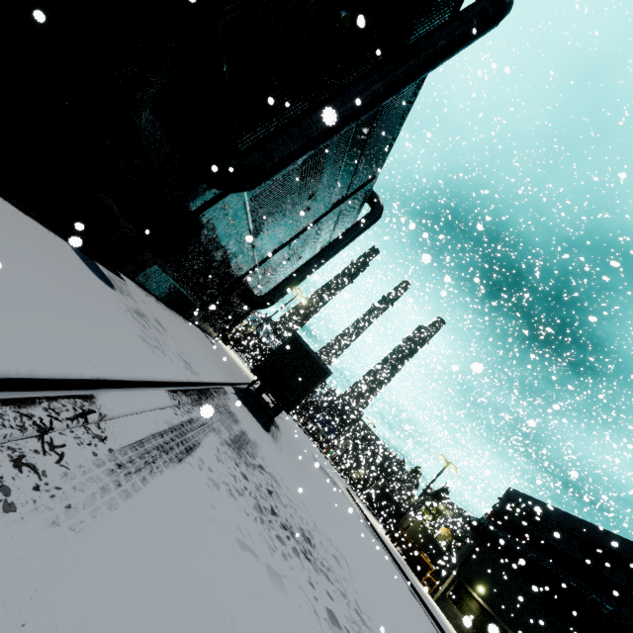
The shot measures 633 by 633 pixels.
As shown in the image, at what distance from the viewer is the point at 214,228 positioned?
12.2 m

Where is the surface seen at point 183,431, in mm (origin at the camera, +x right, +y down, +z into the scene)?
(-2289, 1982, 5445)

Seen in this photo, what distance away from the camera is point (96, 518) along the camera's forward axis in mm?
2461

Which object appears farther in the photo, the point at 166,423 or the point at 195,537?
the point at 166,423

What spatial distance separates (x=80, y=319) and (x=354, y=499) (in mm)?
34045

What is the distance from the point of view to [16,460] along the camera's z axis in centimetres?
222

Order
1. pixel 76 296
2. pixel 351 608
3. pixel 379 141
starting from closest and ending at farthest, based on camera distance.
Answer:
pixel 76 296, pixel 351 608, pixel 379 141

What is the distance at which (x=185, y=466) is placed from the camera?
177 inches

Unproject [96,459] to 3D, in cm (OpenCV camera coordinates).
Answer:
(-207, 134, 297)

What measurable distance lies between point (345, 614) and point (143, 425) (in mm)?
5107

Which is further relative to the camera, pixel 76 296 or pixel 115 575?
pixel 76 296

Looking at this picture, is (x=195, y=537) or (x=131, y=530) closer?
(x=131, y=530)

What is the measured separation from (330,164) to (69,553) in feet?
51.4

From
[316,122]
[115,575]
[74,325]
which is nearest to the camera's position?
[115,575]

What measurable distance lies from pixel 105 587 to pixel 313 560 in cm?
555

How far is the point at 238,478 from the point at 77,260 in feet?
18.0

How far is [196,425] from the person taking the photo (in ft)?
20.6

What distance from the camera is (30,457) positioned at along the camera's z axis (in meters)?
2.34

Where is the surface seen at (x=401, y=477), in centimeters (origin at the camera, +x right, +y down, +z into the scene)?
(1718, 3266, 6431)

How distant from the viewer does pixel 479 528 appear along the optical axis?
25.1 metres

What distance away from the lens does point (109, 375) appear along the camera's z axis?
3.75m

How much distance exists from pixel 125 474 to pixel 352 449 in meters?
58.3

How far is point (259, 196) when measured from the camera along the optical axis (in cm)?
1263
